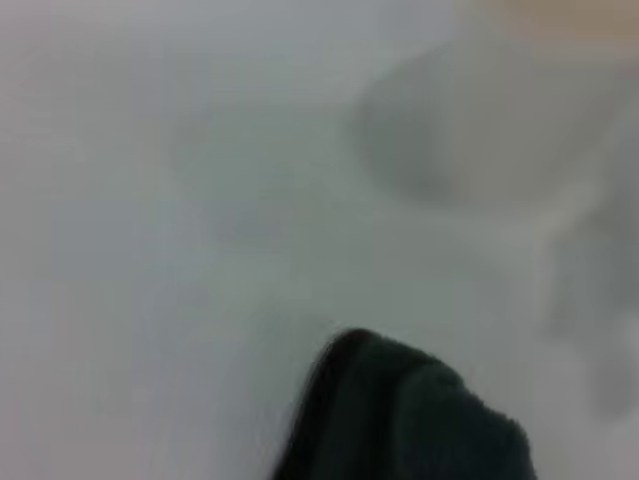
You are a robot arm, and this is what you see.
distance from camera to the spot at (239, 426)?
22.2 cm
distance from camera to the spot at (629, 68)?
30.2 cm
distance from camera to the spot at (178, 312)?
24.1 cm
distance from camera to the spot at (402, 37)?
30.8 cm
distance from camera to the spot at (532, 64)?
30.2 cm
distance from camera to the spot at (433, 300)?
24.7 cm
